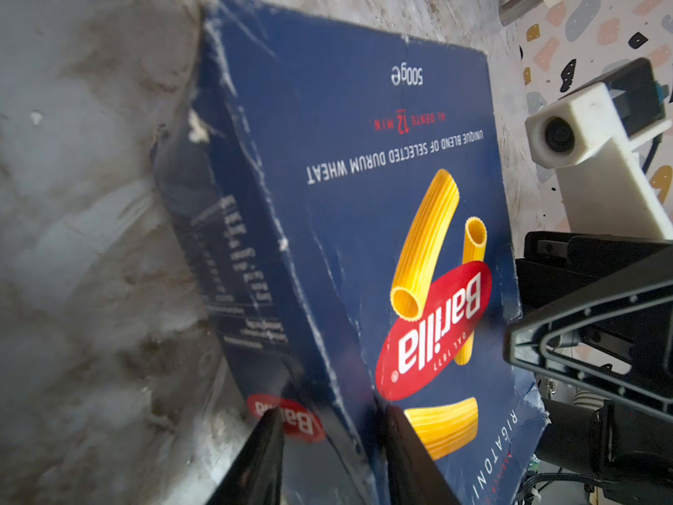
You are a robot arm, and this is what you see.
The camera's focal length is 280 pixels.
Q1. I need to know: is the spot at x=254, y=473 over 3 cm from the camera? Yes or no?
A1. yes

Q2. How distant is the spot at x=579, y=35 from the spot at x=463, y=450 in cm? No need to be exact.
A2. Straight line: 62 cm.

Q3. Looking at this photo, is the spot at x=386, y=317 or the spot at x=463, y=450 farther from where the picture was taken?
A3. The spot at x=463, y=450 is further away.

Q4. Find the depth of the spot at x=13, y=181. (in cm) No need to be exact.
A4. Maybe 8 cm.

